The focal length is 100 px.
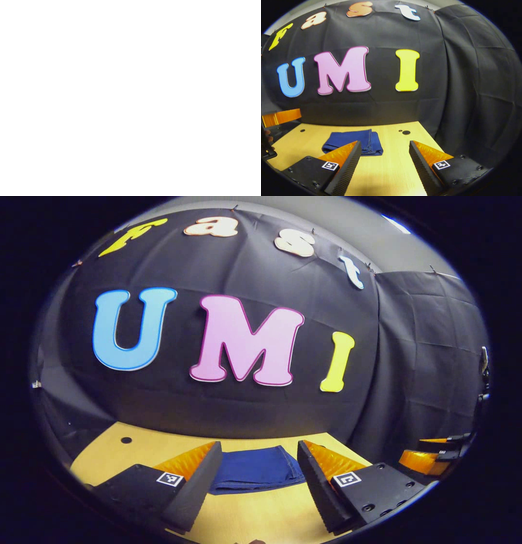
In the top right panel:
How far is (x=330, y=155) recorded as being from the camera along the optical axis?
82 millimetres

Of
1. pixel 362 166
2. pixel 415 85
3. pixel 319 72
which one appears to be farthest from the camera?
pixel 415 85

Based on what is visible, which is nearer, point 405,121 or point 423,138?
point 423,138

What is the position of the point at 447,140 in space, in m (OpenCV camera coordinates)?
(0.544, 0.447, 0.738)

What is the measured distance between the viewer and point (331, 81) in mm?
512

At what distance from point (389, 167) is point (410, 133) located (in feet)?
1.030

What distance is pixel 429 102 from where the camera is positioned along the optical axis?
2.387 feet

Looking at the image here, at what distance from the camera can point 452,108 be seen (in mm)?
709

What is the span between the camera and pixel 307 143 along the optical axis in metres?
0.397

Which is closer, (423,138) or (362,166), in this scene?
(362,166)

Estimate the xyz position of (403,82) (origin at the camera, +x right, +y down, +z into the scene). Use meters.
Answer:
(0.077, -0.115, 0.618)

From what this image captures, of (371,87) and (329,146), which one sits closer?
(329,146)

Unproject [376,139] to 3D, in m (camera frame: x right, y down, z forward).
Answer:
(-0.087, 0.282, 0.528)

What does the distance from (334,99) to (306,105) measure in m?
0.273

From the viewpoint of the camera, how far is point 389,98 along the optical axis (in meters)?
0.644

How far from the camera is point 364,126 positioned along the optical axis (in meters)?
0.700

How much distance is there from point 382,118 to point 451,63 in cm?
74.6

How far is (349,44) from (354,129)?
671 millimetres

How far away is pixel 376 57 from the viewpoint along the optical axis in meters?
0.534

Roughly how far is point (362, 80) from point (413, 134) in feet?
1.678

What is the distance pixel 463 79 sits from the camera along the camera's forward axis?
58.9 centimetres

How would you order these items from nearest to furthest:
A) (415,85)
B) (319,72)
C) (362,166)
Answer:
(362,166), (319,72), (415,85)

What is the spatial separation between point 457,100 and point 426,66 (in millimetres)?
389
